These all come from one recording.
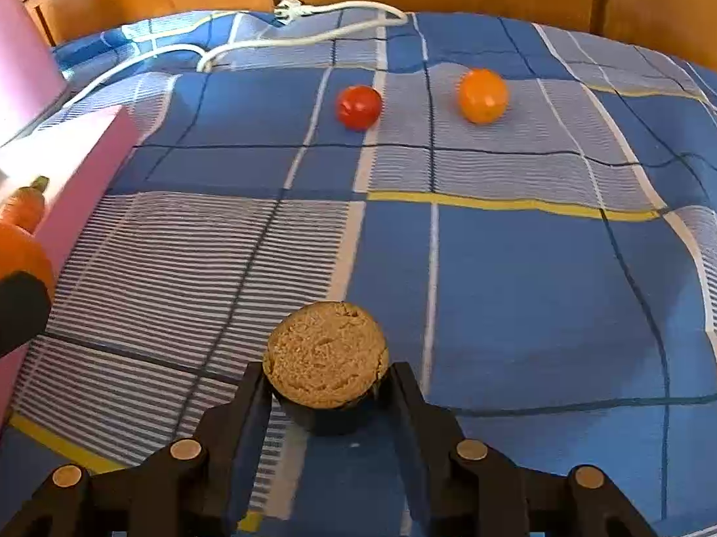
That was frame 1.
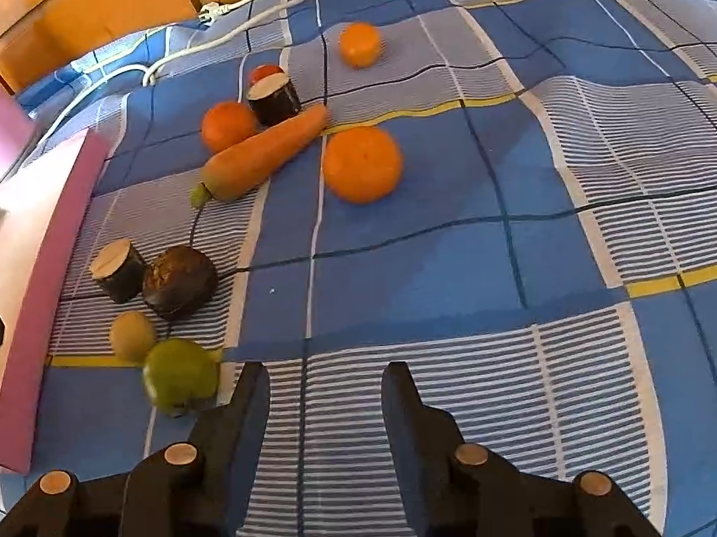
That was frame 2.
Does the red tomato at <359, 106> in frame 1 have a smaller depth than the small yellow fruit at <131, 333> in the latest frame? No.
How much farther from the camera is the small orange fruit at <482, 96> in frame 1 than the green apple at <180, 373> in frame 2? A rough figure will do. 54 mm.
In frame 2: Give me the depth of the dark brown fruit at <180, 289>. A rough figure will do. 196 mm.
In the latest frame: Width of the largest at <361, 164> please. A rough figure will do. 41 mm.
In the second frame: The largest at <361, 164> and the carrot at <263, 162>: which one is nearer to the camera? The largest.
